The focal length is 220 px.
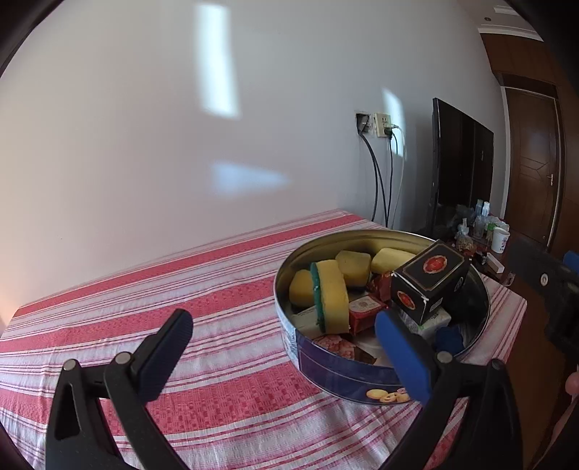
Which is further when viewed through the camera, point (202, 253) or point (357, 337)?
point (202, 253)

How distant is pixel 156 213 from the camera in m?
0.445

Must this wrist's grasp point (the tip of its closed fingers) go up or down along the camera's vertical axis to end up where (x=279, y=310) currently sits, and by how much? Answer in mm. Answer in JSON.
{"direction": "down", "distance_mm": 22}

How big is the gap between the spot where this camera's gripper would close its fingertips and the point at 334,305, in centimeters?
8.0

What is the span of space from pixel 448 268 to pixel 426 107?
36.46 inches

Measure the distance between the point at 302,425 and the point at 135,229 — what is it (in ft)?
1.649

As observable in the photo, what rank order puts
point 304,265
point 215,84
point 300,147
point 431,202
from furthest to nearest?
point 431,202 > point 300,147 > point 215,84 > point 304,265

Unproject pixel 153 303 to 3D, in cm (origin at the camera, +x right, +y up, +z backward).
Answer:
(-21.9, -9.5, -32.0)

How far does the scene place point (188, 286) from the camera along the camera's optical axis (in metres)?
0.360

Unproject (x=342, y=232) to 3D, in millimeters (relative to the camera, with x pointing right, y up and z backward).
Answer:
(93, 24, -342)

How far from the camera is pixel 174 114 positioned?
37.7cm

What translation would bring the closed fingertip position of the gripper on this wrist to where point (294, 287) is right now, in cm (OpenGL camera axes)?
(1.4, -1.5, -14.6)

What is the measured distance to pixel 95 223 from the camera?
1.244 ft

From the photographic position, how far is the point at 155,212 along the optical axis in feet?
1.453

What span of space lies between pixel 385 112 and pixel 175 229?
748mm

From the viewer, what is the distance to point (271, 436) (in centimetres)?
13.8

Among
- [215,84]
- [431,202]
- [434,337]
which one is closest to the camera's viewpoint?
[434,337]

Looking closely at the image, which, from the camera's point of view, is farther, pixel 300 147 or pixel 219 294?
pixel 300 147

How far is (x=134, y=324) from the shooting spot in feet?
0.895

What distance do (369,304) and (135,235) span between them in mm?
499

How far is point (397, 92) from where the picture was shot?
58.8 centimetres

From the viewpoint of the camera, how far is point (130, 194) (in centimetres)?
40.1

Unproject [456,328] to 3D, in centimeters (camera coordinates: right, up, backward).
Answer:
(19.1, -8.8, -17.6)

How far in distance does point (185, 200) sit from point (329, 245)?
13.31 inches

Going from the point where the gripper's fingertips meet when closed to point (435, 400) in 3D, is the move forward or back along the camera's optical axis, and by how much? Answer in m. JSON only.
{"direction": "back", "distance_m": 0.089}

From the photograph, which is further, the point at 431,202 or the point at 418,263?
the point at 431,202
